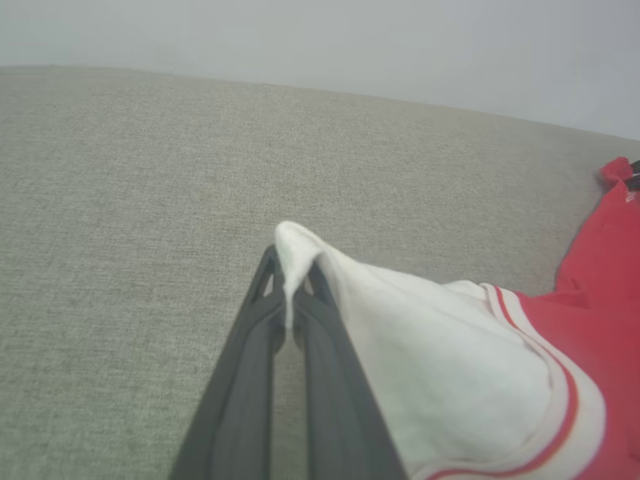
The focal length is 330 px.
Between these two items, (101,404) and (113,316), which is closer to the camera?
(101,404)

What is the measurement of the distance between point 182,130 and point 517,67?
0.592m

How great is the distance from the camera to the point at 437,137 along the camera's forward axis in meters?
0.335

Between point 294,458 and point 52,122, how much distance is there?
301 mm

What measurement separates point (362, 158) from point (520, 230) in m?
0.131

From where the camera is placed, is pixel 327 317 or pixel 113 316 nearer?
pixel 327 317

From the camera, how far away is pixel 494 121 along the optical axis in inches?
15.90

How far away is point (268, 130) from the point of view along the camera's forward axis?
28.4 centimetres

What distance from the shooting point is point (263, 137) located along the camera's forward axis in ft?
0.898

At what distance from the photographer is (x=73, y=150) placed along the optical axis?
0.222 m

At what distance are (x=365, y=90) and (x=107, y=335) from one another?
0.559 meters

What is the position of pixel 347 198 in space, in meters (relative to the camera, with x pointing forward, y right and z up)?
(0.234, 0.020, 0.030)

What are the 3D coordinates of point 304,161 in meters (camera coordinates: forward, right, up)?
(0.258, -0.012, 0.063)

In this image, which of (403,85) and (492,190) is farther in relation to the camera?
(403,85)

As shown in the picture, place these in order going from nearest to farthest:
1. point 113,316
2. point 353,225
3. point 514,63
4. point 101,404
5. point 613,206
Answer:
1. point 101,404
2. point 113,316
3. point 353,225
4. point 613,206
5. point 514,63

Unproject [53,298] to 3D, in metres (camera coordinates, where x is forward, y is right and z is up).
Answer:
(0.148, -0.129, -0.029)

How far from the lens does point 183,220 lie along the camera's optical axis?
0.634ft

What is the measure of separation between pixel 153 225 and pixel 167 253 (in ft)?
0.077

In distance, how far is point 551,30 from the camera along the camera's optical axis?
0.526m

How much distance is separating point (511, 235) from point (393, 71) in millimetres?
427

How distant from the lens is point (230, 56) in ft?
1.681

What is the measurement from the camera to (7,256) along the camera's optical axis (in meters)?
0.157

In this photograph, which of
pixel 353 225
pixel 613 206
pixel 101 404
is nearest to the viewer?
pixel 101 404
